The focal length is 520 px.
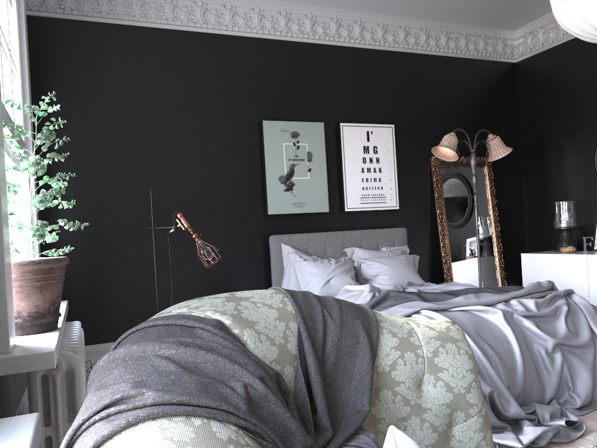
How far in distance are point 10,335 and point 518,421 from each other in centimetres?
287

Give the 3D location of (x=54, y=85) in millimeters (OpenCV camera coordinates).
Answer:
(-2357, -1438, 4995)

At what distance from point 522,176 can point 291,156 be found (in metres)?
3.52

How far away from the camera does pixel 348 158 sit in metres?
6.17

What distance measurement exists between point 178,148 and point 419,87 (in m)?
3.21

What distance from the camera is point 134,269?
207 inches

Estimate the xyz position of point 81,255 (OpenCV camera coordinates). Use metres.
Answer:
(-2.12, 0.21, 5.06)

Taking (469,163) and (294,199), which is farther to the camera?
(469,163)

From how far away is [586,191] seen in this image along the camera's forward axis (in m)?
6.38

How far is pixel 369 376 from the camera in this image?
4.95 feet

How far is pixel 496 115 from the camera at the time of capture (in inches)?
281

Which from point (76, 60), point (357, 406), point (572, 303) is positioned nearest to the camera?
point (357, 406)

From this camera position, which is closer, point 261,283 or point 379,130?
point 261,283

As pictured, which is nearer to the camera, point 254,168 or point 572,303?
point 572,303

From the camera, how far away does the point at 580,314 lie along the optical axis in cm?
386

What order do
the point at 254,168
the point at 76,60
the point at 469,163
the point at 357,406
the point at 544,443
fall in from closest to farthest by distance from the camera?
1. the point at 357,406
2. the point at 544,443
3. the point at 76,60
4. the point at 254,168
5. the point at 469,163

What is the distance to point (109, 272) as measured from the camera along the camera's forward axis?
5.15 meters

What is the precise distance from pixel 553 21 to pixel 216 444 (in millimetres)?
7376

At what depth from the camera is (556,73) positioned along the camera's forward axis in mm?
6685

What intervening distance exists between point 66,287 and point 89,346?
62 cm

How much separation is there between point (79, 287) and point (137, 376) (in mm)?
4537

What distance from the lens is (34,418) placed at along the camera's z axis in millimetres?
1193

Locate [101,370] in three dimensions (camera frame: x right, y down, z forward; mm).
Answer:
(-392, 271, 1029)
